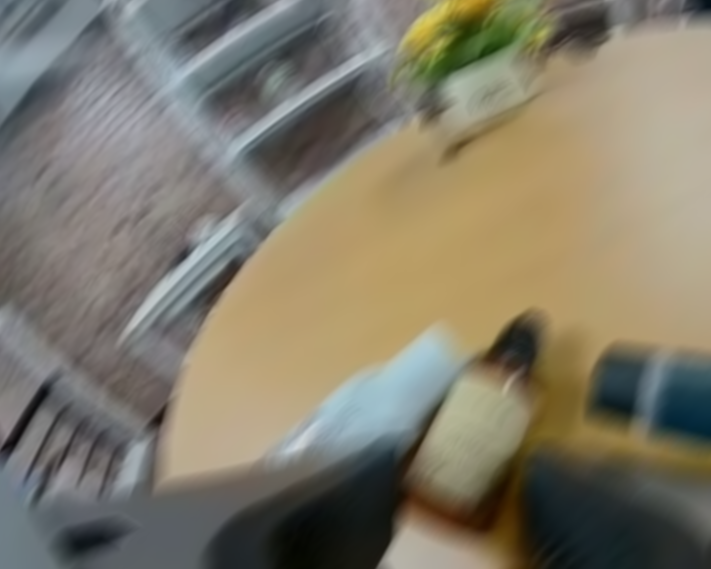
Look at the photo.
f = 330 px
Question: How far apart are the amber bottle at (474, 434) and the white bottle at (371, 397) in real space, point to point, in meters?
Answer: 0.04 m

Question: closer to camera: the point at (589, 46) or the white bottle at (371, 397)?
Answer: The white bottle at (371, 397)

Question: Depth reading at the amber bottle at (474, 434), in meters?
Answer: 0.10 m

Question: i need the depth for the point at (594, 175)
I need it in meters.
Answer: 0.18 m

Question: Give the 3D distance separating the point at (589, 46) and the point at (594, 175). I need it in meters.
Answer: 0.49 m

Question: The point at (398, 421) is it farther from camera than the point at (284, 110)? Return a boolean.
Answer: False

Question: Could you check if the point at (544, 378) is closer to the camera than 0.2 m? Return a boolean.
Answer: True

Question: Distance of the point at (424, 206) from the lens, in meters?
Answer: 0.32 m

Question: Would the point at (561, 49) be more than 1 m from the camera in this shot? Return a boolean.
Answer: False

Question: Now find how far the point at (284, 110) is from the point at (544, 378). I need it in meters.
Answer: 1.69 m

